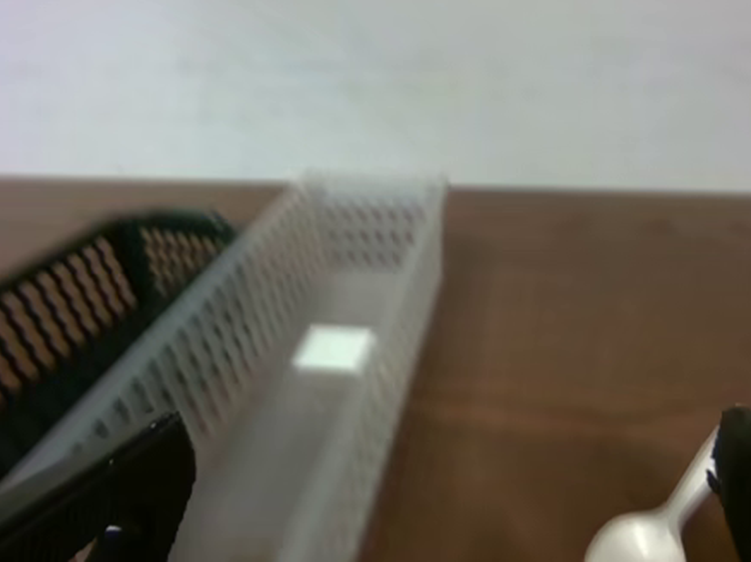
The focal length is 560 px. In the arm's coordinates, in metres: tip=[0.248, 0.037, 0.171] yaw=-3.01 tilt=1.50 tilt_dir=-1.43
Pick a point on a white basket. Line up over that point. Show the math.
White basket: pixel (331, 263)
Where the gripper would land: below the picture
Gap right in the picture ≈ -0.114 m
Gap up in the picture ≈ 0.360 m
Picture right, in the arm's axes = (cos(yaw), sin(yaw)) = (cos(-3.01), sin(-3.01)) = (-0.991, -0.131)
Picture up, in the arm's axes = (-sin(yaw), cos(yaw)) = (0.131, -0.991)
Move = gap right · picture right + gap up · picture up = -0.114 · (-0.991, -0.131) + 0.360 · (0.131, -0.991) = (0.160, -0.342) m
New position = tip + move = (0.248, 0.037) + (0.160, -0.342) = (0.408, -0.305) m
Length of the move = √(0.160² + (-0.342)²) = 0.378 m
Already lined up (within 0.02 m)? 0.378 ≥ 0.02, so no
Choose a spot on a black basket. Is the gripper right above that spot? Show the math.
Black basket: pixel (7, 357)
Where the gripper would land: below the picture
Gap right in the picture ≈ -0.295 m
Gap up in the picture ≈ 0.213 m
Picture right, in the arm's axes = (cos(yaw), sin(yaw)) = (cos(-3.01), sin(-3.01)) = (-0.991, -0.131)
Picture up, in the arm's axes = (-sin(yaw), cos(yaw)) = (0.131, -0.991)
Move = gap right · picture right + gap up · picture up = -0.295 · (-0.991, -0.131) + 0.213 · (0.131, -0.991) = (0.320, -0.172) m
New position = tip + move = (0.248, 0.037) + (0.320, -0.172) = (0.568, -0.135) m
Length of the move = √(0.320² + (-0.172)²) = 0.363 m
Lined up (within 0.02 m)? 0.363 ≥ 0.02, so no
